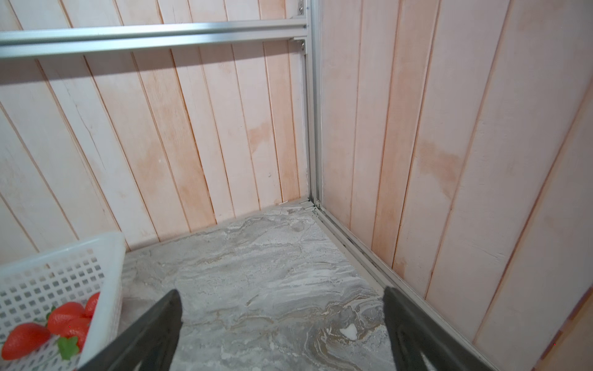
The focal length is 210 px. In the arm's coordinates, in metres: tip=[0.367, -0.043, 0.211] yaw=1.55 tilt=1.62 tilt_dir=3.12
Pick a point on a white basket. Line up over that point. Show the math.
White basket: at (64, 276)
Where the gripper would land: below the image
Gap right in the image ≈ -0.364 m
Gap up in the image ≈ 0.169 m
Image right, in the arm's axes = (cos(yaw), sin(yaw)) = (cos(1.55), sin(1.55)) = (0.021, 1.000)
Image up, in the arm's axes = (-sin(yaw), cos(yaw)) = (-1.000, 0.021)
Move = gap right · image right + gap up · image up = -0.364 · (0.021, 1.000) + 0.169 · (-1.000, 0.021) = (-0.177, -0.360) m
Goal = tip + move = (0.367, -0.043) + (-0.177, -0.360) = (0.190, -0.403) m
Length of the move = √((-0.177)² + (-0.360)²) = 0.401 m
Already lined up (within 0.02 m)? 0.401 ≥ 0.02, so no
